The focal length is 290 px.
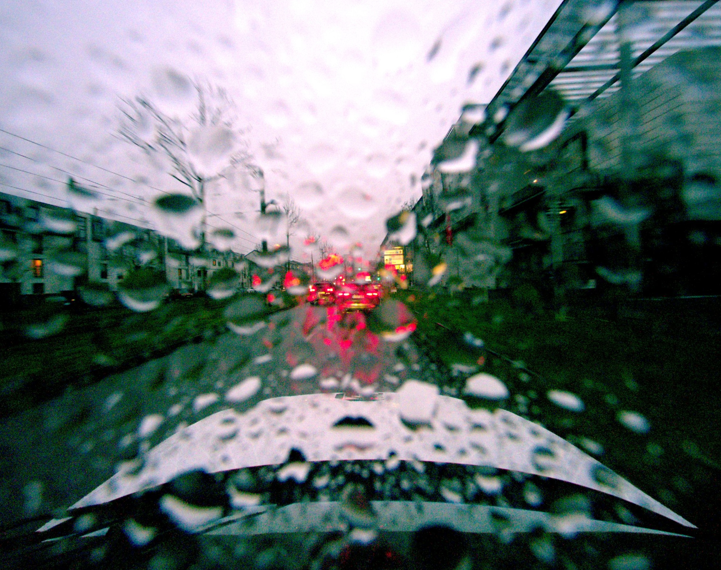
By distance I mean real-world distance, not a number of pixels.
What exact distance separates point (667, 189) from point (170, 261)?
226ft

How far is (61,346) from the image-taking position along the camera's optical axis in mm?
6689

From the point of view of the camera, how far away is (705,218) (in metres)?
17.1

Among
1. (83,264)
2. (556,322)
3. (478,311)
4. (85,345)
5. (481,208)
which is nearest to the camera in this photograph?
(85,345)

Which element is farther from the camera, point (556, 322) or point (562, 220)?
point (562, 220)

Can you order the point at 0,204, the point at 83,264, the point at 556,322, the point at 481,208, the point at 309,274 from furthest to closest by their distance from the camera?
the point at 83,264 > the point at 0,204 > the point at 309,274 > the point at 481,208 > the point at 556,322

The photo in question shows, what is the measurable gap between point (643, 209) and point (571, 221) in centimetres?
402

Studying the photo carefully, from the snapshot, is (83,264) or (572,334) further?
(83,264)

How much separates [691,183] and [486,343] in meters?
20.6

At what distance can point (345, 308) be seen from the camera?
11894 mm

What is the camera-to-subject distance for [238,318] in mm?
11442

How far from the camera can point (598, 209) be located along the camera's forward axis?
22.6 meters

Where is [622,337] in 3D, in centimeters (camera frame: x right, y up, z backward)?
(552, -108, -632)

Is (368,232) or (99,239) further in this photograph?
(99,239)

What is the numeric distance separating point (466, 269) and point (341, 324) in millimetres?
32983

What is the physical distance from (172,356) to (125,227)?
5544 centimetres

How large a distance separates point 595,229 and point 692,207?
609 centimetres

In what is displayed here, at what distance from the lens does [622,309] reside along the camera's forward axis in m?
11.3

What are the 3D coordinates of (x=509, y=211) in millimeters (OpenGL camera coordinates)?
(15796, 7787, -31566)

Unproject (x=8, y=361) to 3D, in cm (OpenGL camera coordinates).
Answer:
(-639, -138, -524)

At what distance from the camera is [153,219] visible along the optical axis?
2407cm

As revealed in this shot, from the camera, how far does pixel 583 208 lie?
1932 cm

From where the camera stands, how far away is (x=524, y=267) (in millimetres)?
31781
